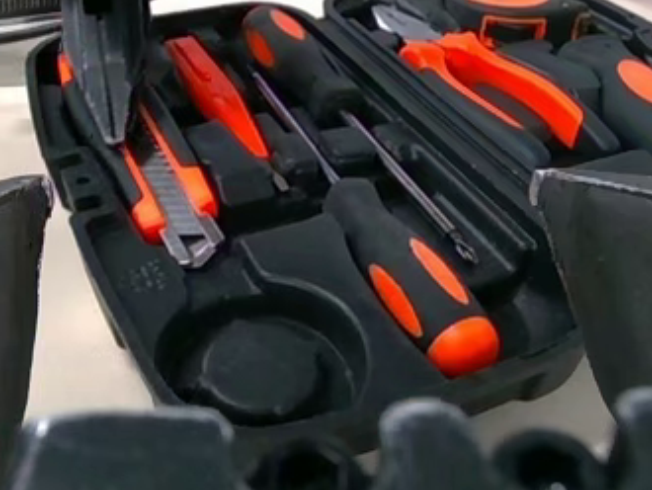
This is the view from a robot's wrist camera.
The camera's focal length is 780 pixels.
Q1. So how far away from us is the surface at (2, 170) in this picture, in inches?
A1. Around 11.9 inches

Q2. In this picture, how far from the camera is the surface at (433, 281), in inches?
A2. Around 9.5 inches

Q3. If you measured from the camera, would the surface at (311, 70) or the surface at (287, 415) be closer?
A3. The surface at (287, 415)

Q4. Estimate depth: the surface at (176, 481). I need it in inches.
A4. Around 1.8 inches

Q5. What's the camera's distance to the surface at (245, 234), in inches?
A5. Around 10.7 inches

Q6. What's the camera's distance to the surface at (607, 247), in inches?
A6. Around 3.5 inches

